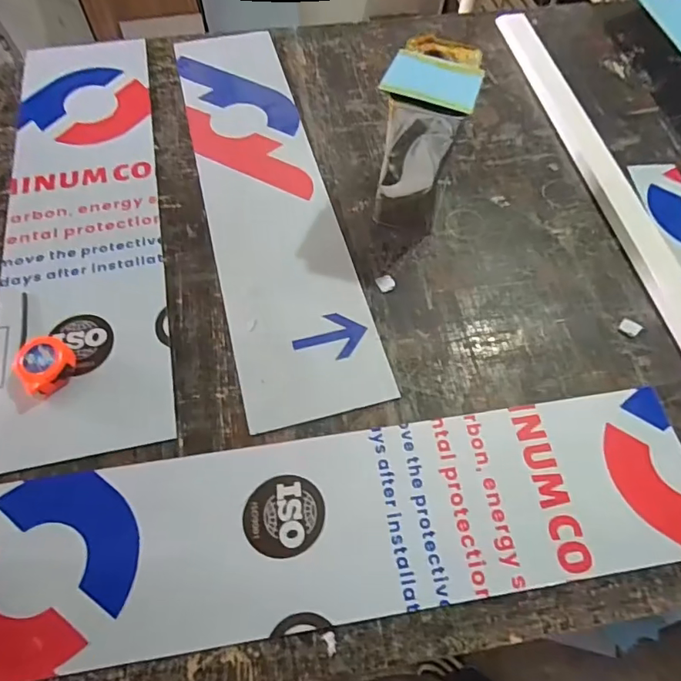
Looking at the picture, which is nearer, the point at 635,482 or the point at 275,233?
the point at 635,482

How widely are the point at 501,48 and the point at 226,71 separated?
2.015ft

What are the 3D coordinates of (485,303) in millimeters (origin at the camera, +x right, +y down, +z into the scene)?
(229, -59, 779)

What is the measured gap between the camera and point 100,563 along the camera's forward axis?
584mm

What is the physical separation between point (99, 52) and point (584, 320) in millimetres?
1090

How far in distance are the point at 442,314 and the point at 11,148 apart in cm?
83.6

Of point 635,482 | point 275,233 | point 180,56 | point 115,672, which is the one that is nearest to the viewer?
point 115,672

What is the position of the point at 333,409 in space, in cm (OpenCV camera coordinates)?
(-1.0, 9.6, 68.7)

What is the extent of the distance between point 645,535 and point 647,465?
0.306 feet

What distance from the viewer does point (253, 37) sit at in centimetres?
109.2

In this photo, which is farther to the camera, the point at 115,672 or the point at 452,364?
the point at 452,364

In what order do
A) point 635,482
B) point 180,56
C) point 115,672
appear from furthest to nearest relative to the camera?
1. point 180,56
2. point 635,482
3. point 115,672

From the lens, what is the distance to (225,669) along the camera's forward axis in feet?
1.78

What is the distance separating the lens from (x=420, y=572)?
58.5cm

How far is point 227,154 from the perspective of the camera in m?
0.92

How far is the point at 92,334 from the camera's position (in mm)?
729

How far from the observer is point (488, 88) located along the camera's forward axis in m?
1.05

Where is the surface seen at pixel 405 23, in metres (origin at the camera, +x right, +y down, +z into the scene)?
(0.152, -0.739, 1.152)

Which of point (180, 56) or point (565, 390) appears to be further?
point (180, 56)

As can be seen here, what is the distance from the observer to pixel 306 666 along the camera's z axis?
0.55 m

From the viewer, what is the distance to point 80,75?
1016 millimetres

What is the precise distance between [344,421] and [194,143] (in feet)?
2.00

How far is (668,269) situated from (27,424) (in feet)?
3.24
